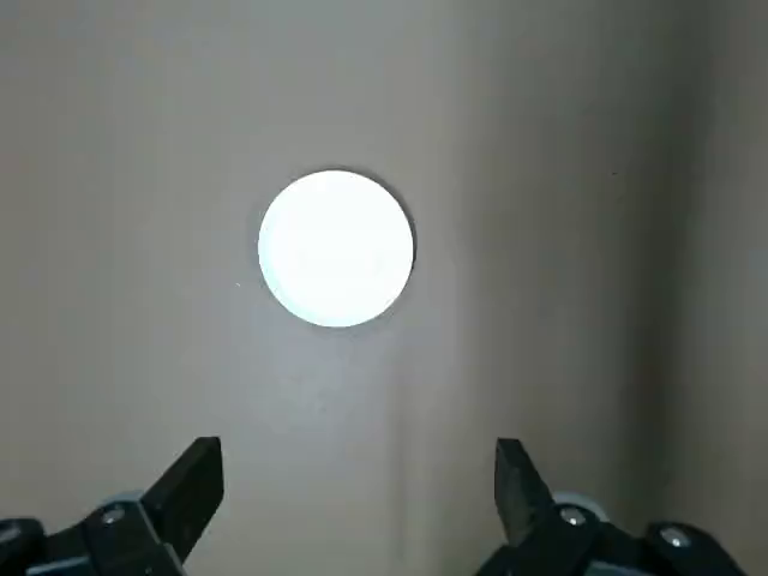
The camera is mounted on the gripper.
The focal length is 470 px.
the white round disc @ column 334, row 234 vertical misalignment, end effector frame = Up: 7.1 cm.
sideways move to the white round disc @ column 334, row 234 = Left: 6.2 cm.
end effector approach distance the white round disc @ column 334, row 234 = 41.9 cm.
